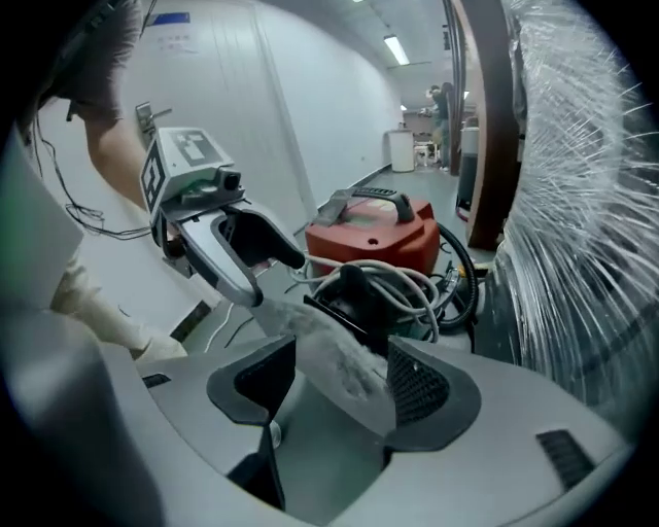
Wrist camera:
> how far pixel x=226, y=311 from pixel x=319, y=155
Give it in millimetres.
Straight line: 1451mm.
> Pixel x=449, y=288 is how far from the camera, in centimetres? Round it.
Somewhere near 22cm.
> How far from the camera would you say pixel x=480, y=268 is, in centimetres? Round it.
Maybe 51cm.
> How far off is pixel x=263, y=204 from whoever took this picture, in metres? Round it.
It's roughly 0.98m from the lens.
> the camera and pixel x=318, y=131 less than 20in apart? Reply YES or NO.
NO
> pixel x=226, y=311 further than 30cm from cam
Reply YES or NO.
YES
